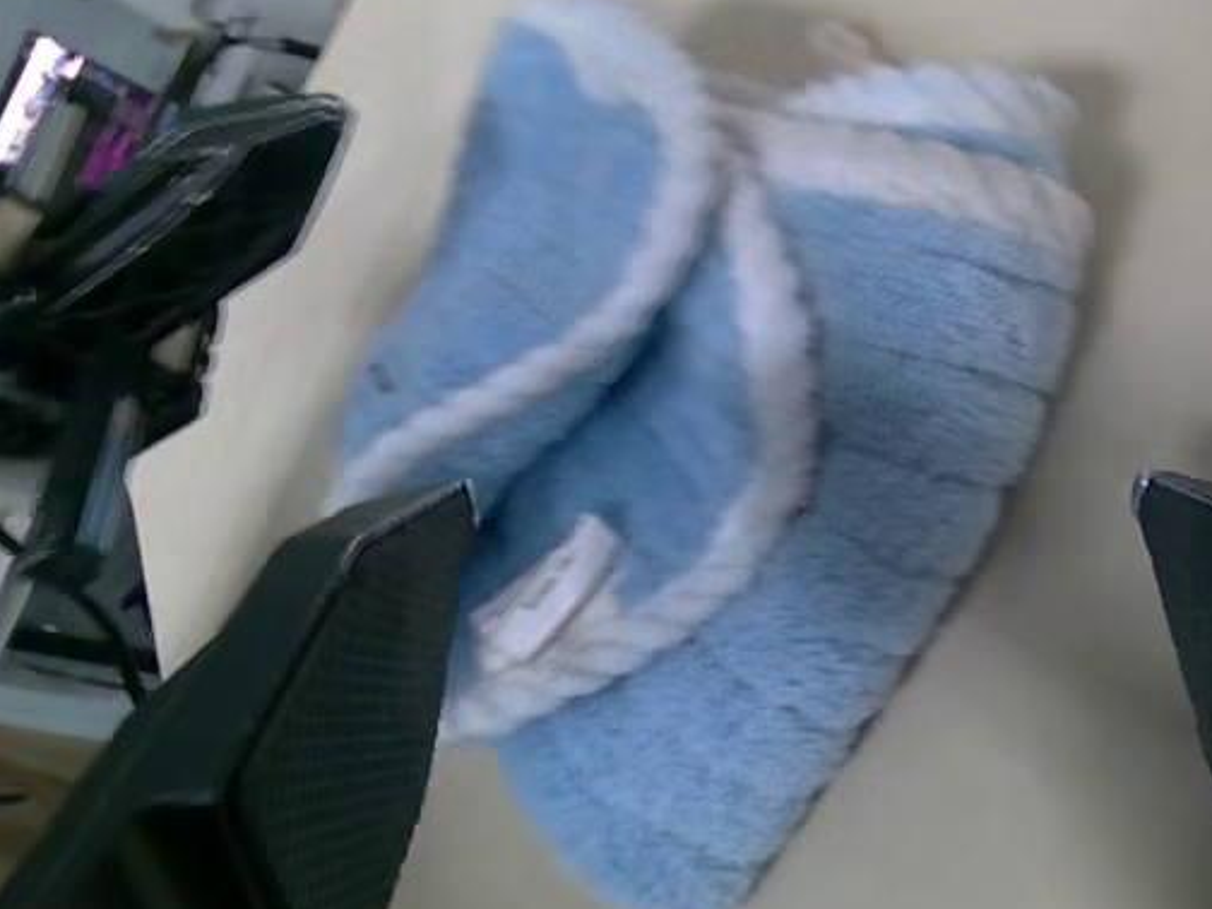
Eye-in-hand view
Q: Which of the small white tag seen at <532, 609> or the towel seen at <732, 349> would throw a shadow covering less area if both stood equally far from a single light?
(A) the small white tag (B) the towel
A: A
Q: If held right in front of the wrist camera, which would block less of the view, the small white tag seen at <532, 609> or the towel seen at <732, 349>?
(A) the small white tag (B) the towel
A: A
